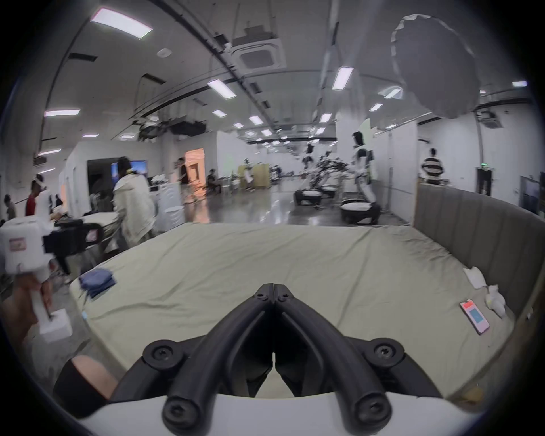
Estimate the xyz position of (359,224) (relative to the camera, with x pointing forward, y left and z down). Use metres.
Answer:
(2.482, -1.470, 0.109)

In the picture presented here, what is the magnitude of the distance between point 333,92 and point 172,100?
6.119 m

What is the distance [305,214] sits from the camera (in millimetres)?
3405

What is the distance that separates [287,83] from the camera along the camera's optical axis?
5.579m

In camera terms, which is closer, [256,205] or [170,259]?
[170,259]

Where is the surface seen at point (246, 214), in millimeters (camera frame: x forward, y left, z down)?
(3739, 594, -82)

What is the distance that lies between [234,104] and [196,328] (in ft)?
29.669

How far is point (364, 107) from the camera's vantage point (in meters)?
4.656

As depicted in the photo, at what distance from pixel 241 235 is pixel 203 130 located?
25.278ft

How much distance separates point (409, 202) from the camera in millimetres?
2177

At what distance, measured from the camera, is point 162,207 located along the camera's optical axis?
7.751 ft

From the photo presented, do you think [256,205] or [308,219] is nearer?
[308,219]

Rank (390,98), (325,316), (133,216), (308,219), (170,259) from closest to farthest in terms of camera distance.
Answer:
(325,316) < (170,259) < (133,216) < (308,219) < (390,98)

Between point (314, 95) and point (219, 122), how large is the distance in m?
5.052

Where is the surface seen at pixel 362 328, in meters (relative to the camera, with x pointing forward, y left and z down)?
(0.320, -0.239, 0.292)

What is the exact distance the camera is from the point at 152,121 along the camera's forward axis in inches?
191.50

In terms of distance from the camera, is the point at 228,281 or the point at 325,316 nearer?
the point at 325,316

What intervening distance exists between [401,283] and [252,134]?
353.99 inches

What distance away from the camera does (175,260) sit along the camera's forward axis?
2.327 feet

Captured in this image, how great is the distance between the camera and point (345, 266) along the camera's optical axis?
0.617 m

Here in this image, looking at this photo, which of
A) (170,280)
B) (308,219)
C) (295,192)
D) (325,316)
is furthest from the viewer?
(295,192)

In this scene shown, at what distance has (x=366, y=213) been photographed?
2358mm

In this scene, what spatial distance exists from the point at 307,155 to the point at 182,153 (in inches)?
252.52
